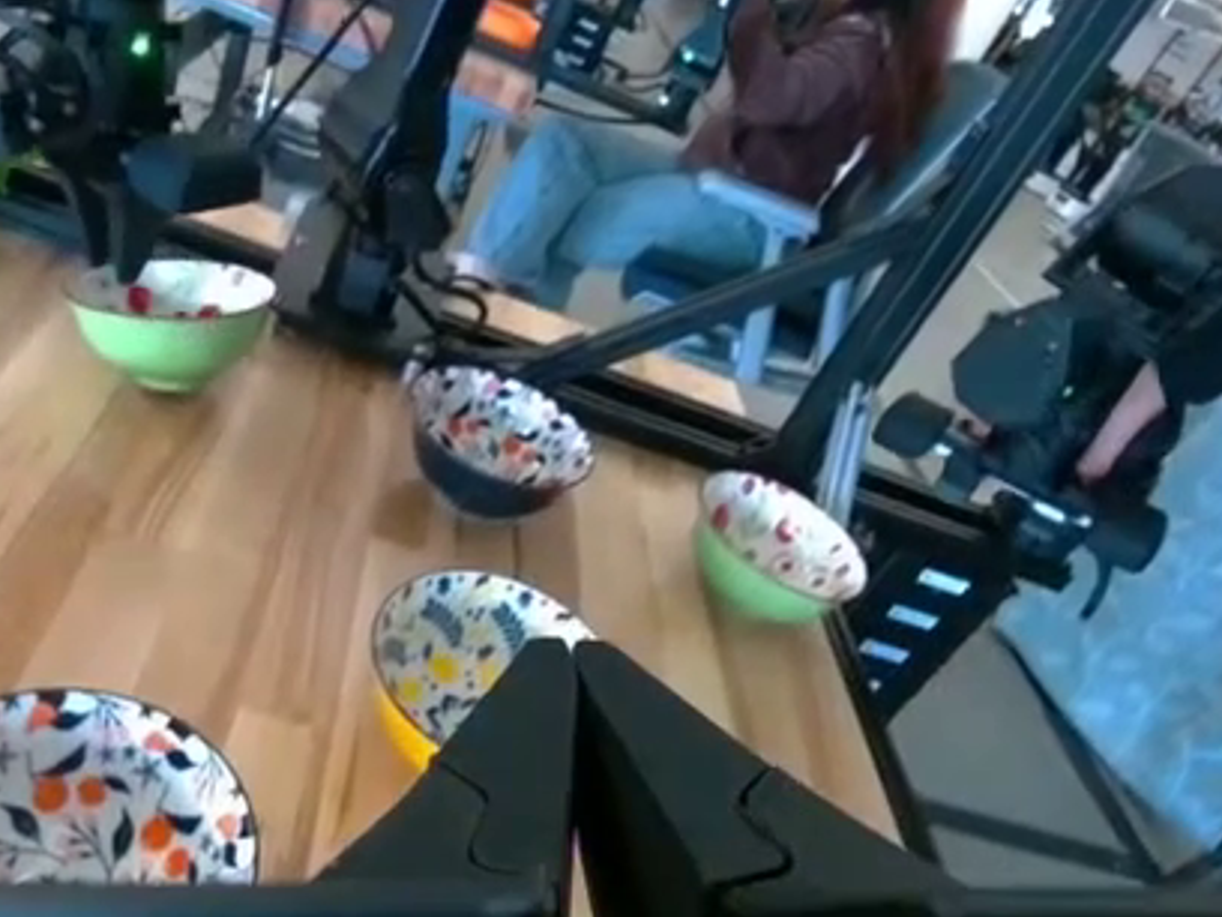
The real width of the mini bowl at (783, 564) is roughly 11.0 centimetres.
